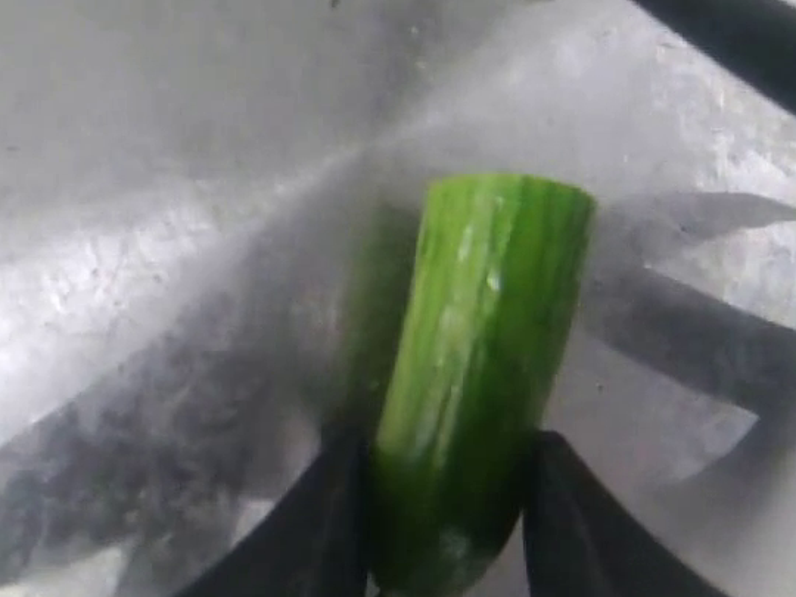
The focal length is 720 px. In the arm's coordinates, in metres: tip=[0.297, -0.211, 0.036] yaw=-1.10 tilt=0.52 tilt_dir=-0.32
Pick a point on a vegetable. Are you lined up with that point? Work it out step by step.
Vegetable: pixel (476, 386)
Spot straight below the gripper: (446, 488)
Offset right in the image ≈ -0.005 m (as if seen from straight overhead; perspective puts the point's pixel right of the landing spot)
Offset up in the image ≈ 0.019 m
Image right, in the arm's axes = (cos(yaw), sin(yaw)) = (cos(-1.10), sin(-1.10)) = (0.454, -0.891)
Image up, in the arm's axes = (-sin(yaw), cos(yaw)) = (0.891, 0.454)
Move = offset right * image right + offset up * image up = -0.005 * (0.454, -0.891) + 0.019 * (0.891, 0.454) = (0.015, 0.013) m
Target = tip + move = (0.297, -0.211) + (0.015, 0.013) = (0.312, -0.198) m
Distance to move = sqrt(0.015^2 + 0.013^2) = 0.01985 m
Lined up (within 0.02 m)? 0.01985 < 0.02, so yes
